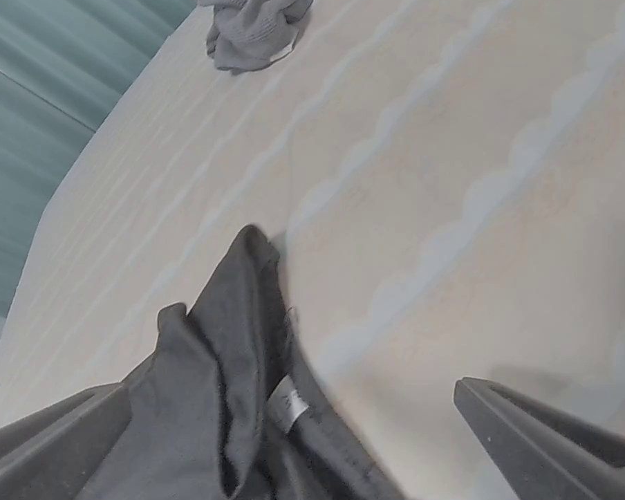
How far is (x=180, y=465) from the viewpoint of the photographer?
0.517 ft

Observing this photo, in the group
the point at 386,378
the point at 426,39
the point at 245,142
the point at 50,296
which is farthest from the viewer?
the point at 50,296

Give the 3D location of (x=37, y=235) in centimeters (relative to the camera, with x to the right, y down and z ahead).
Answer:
(-99.5, -3.2, 108.7)

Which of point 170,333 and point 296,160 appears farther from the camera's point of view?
point 296,160

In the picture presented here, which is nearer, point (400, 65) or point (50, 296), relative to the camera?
point (400, 65)

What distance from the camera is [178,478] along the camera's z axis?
15.4cm

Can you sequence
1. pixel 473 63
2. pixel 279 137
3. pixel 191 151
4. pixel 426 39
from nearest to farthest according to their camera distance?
pixel 473 63 < pixel 426 39 < pixel 279 137 < pixel 191 151

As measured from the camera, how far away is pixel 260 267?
18.3cm

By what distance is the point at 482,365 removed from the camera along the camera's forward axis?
113 mm

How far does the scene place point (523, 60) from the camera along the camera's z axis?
143 millimetres

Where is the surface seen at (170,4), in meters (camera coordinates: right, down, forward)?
(-0.572, -0.995, 1.189)

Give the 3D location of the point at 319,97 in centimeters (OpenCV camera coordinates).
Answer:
(0.6, -10.7, 24.0)

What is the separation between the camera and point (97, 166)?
0.750 m

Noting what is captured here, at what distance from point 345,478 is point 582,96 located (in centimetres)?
17.3

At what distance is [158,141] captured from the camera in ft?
1.513

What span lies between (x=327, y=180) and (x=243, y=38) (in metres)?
0.194

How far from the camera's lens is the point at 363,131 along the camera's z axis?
0.196 m

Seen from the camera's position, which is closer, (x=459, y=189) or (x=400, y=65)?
(x=459, y=189)

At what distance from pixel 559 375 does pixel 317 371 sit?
9.3 centimetres

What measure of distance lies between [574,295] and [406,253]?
0.219 ft

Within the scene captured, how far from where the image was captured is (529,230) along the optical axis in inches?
4.66

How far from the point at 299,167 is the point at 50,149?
5.840 feet

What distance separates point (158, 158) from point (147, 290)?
211 millimetres
